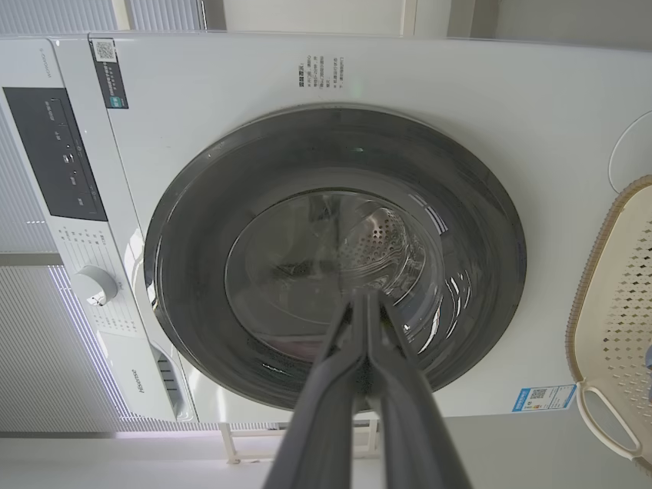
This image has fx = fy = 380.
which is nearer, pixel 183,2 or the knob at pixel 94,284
The knob at pixel 94,284

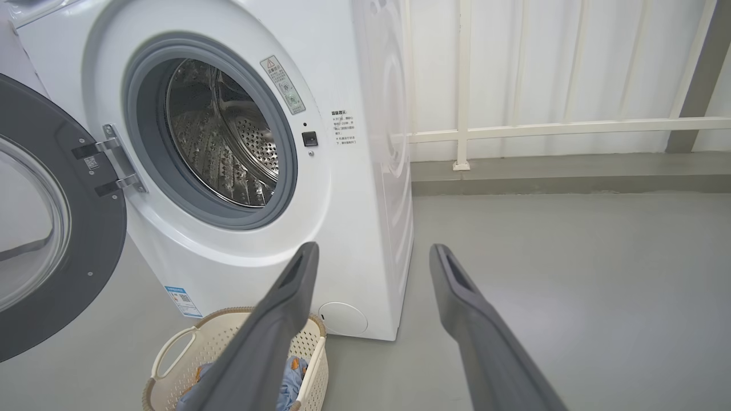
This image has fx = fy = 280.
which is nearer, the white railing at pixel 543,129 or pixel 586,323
Pixel 586,323

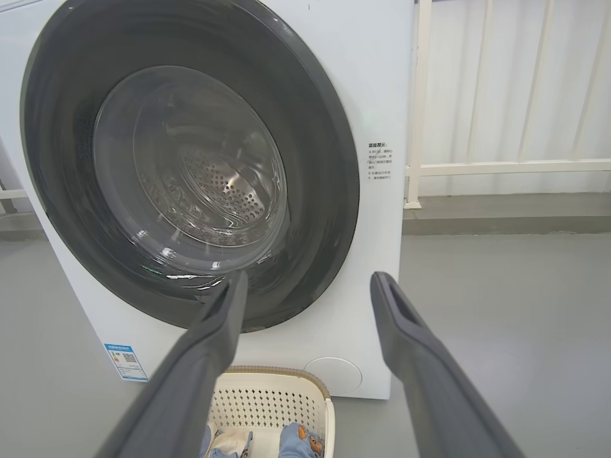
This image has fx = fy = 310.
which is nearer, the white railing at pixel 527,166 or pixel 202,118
Pixel 202,118

